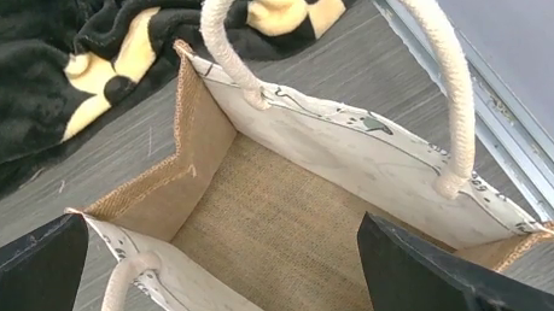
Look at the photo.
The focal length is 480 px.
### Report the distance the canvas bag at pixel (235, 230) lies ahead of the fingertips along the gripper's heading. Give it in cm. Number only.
13

